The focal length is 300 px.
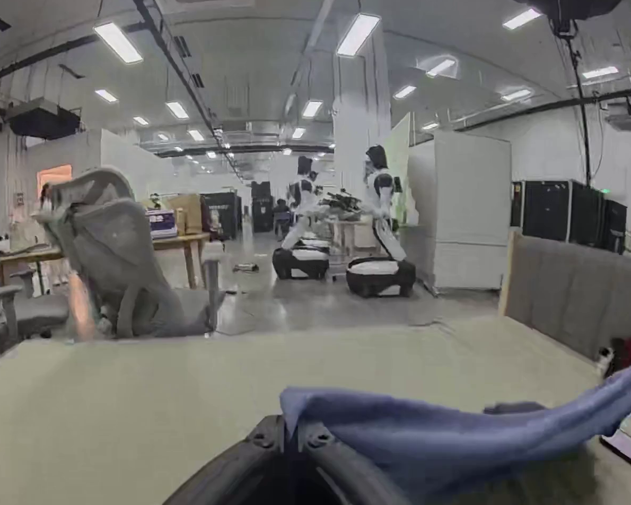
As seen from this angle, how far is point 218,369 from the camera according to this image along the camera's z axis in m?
0.719

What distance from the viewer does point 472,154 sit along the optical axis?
2982 mm

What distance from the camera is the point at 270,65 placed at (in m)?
7.047

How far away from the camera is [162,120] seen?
763.5 cm

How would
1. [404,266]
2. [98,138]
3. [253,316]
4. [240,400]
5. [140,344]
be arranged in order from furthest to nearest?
1. [98,138]
2. [404,266]
3. [253,316]
4. [140,344]
5. [240,400]

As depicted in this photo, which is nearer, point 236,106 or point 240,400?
point 240,400

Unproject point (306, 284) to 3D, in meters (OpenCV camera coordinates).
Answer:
(-0.102, 0.378, 3.555)

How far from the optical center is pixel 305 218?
149.76 inches

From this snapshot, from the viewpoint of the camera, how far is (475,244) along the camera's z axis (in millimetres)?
3130

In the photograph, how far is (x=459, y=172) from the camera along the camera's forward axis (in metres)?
3.008

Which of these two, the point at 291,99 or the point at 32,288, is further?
the point at 291,99

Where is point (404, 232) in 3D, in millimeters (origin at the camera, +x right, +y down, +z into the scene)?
(1185, -288, 3947)

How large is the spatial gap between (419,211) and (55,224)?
3545mm

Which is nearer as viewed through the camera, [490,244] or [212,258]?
[212,258]

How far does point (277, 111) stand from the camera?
8.379 meters

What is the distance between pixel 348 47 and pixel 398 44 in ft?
10.259

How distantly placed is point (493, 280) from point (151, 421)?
3.644 metres

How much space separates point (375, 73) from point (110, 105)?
7.158 m

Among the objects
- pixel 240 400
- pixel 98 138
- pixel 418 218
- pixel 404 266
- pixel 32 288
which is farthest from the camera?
pixel 98 138

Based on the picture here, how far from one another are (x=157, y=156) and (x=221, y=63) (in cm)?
332.5

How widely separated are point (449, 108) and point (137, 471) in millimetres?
10622

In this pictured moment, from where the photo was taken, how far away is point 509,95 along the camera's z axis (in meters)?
7.216

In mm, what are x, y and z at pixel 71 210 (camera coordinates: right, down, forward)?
(-707, -149, 692)
